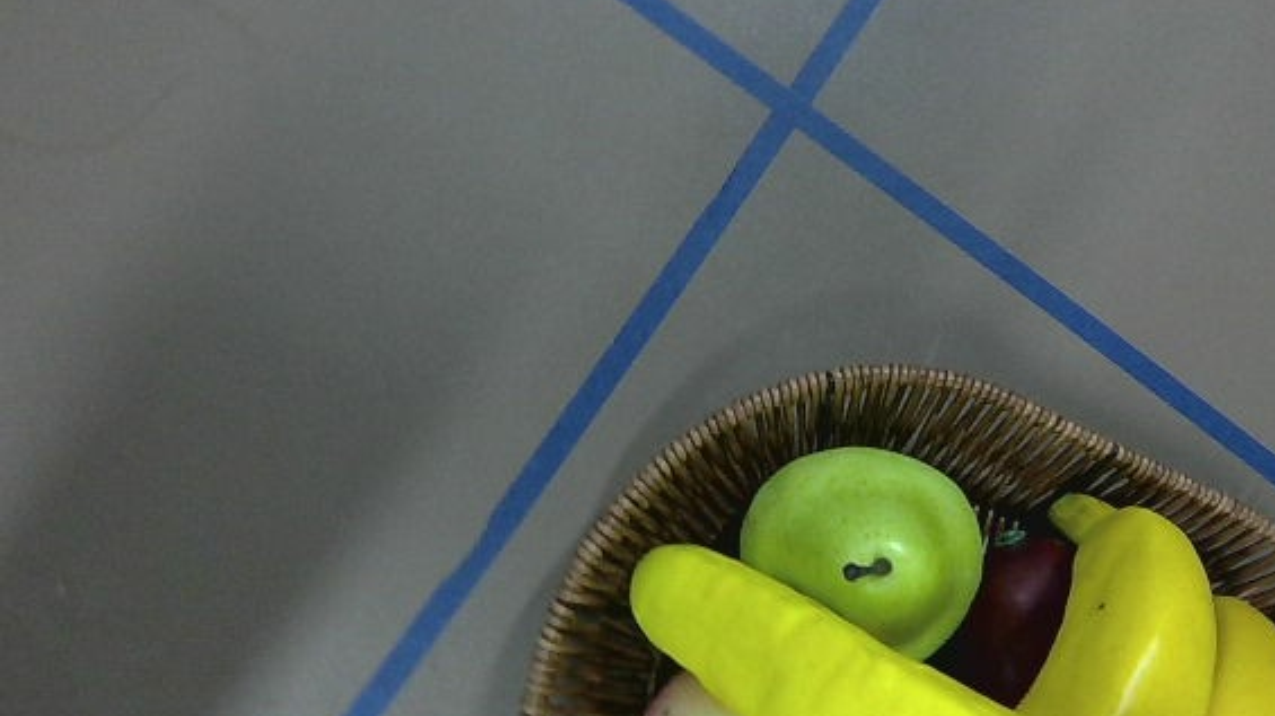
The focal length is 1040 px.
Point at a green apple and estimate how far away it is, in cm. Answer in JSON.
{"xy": [860, 527], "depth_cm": 31.1}
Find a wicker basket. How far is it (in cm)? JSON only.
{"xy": [1005, 448], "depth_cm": 36.1}
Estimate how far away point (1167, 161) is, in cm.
40.7
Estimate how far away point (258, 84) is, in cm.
34.1
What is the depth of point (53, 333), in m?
0.326
